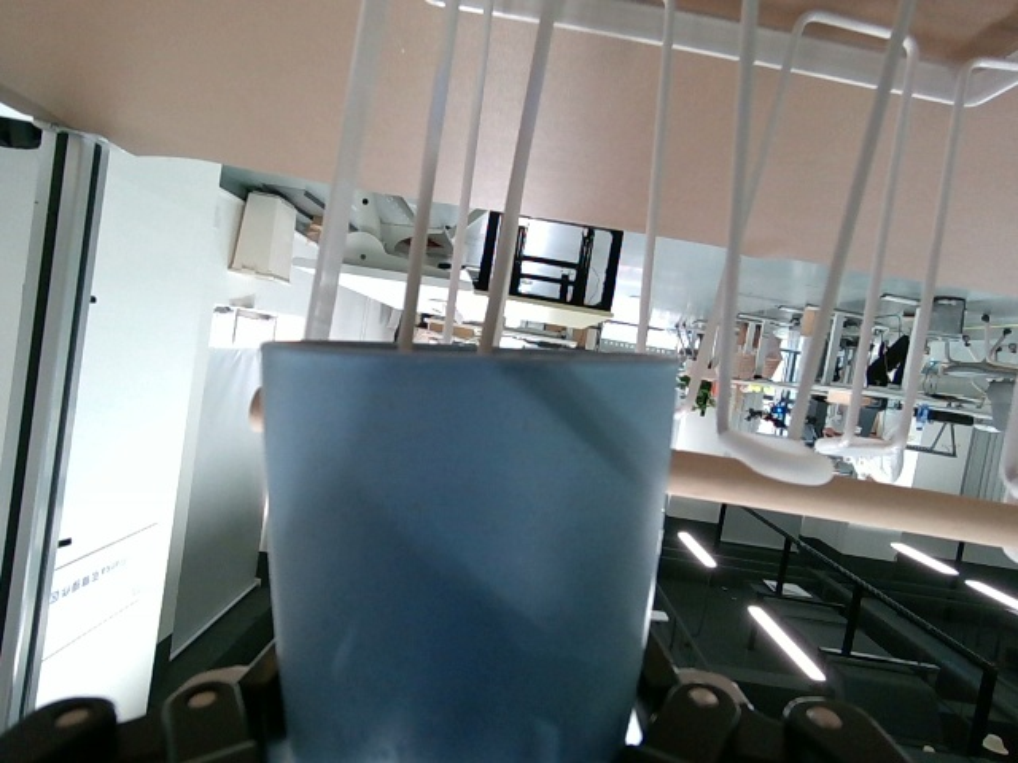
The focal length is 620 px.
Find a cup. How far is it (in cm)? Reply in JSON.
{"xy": [468, 499], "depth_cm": 8.9}
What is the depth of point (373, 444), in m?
0.089
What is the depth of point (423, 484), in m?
0.089
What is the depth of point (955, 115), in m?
0.242
